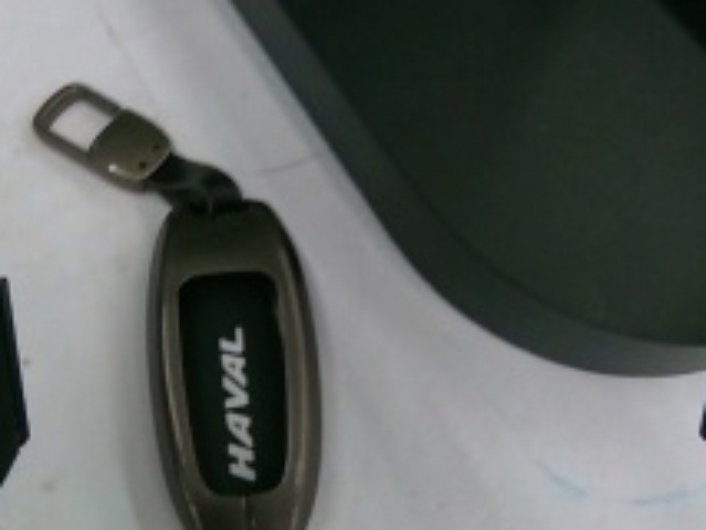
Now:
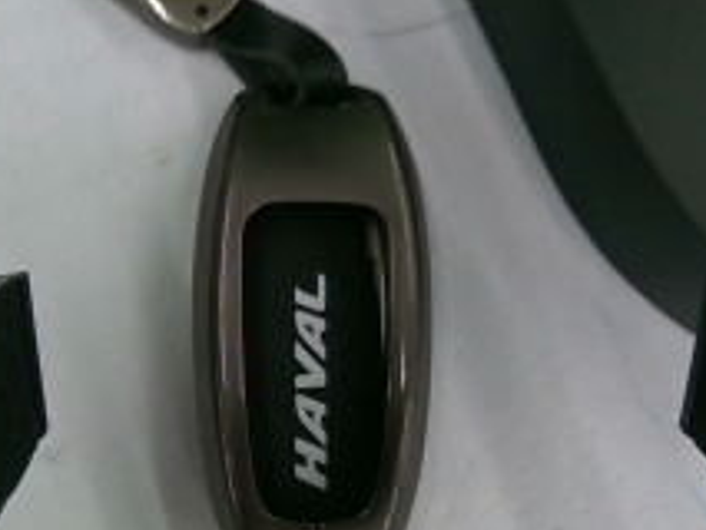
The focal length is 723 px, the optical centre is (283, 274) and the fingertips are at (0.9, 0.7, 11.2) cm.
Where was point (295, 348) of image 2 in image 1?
[223, 380]
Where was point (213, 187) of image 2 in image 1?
[156, 271]
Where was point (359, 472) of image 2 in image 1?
[276, 459]
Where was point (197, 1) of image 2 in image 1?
[139, 159]
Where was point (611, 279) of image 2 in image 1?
[455, 317]
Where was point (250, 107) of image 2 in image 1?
[177, 219]
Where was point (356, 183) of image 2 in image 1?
[254, 258]
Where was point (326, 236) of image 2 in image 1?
[239, 299]
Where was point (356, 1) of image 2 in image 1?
[249, 152]
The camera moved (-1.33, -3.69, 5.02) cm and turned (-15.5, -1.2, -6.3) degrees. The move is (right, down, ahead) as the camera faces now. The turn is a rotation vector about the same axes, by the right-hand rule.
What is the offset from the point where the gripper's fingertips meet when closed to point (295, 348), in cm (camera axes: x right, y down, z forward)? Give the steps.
Match in image 1: (223, 380)
Lens distortion: small
Corrected for the turn = (223, 380) rotated by (15.5, 1.2, 6.3) degrees = (238, 177)
Parallax in y = 177 - 348 = -171 px
Pixels from centre = 177 - 274 = -97 px
Depth = (focal length * move down - pixels from centre * move ahead) / parallax = (723 * (-3.69) - (-97) * 5.02) / (-171) = (-2667.87 - (-486.94)) / (-171) = -2180.93 / (-171) = 12.8 cm
Right of the camera = (x - centre x) * depth / focal length = (295 - 283) * 12.8 / 723 = 0.2 cm
Down from the camera = (y - centre y) * depth / focal length = (348 - 274) * 12.8 / 723 = 1.3 cm
Offset = (right, down, depth) - fingertips = (0.2, 1.3, 12.8) - (0.9, 0.7, 11.2) = (-0.7, 0.6, 1.6) cm
Between the fingers? maybe
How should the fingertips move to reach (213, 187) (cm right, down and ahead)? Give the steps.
Match in image 1: (156, 271)
Lens distortion: small
Corrected for the turn = (156, 271) rotated by (15.5, 1.2, 6.3) degrees = (179, 57)
Parallax in y = 57 - 187 = -130 px
Pixels from centre = 57 - 274 = -217 px
Depth = (focal length * move down - pixels from centre * move ahead) / parallax = (723 * (-3.69) - (-217) * 5.02) / (-130) = (-2667.87 - (-1089.34)) / (-130) = -1578.53 / (-130) = 12.1 cm
Right of the camera = (x - centre x) * depth / focal length = (213 - 283) * 12.1 / 723 = -1.2 cm
Down from the camera = (y - centre y) * depth / focal length = (187 - 274) * 12.1 / 723 = -1.5 cm
Offset = (right, down, depth) - fingertips = (-1.2, -1.5, 12.1) - (0.9, 0.7, 11.2) = (-2.1, -2.2, 0.9) cm
Between the fingers? no
